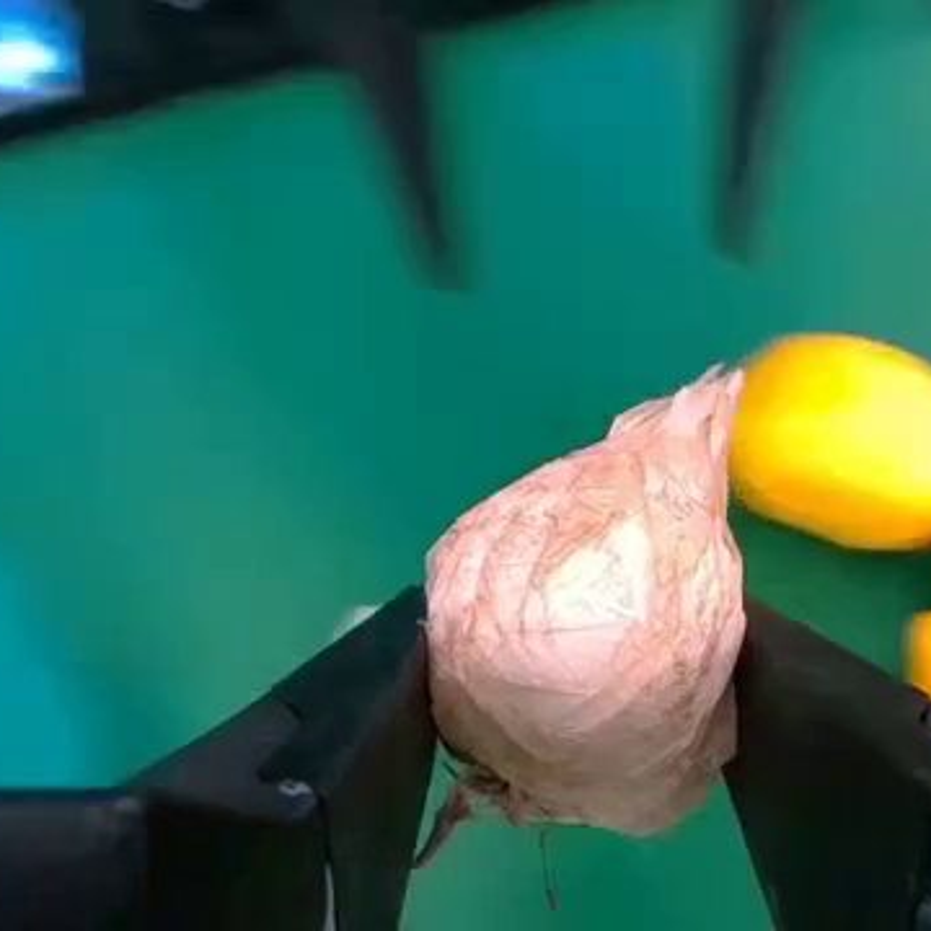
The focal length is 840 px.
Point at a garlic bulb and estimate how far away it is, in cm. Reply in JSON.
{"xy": [583, 580], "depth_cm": 8.7}
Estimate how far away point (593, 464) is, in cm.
10.3
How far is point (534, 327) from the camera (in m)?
0.280
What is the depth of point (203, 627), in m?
0.228
